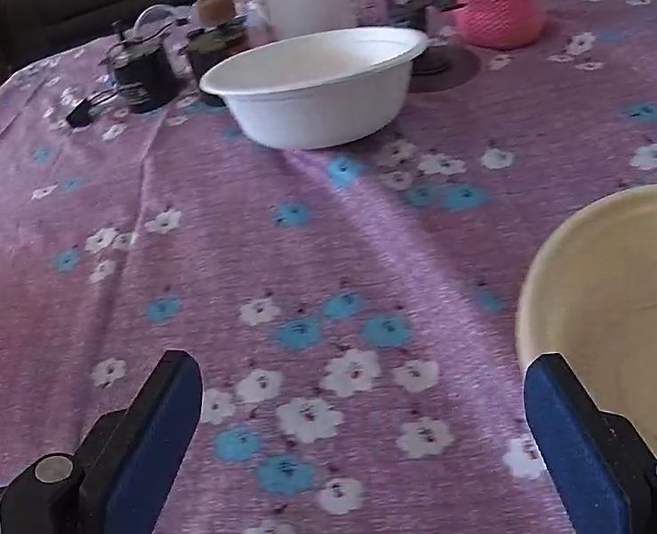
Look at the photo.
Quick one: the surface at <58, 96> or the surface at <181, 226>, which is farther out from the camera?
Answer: surface at <58, 96>
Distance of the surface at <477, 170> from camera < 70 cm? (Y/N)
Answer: Y.
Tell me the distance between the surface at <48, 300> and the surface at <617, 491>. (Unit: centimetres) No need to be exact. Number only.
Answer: 34
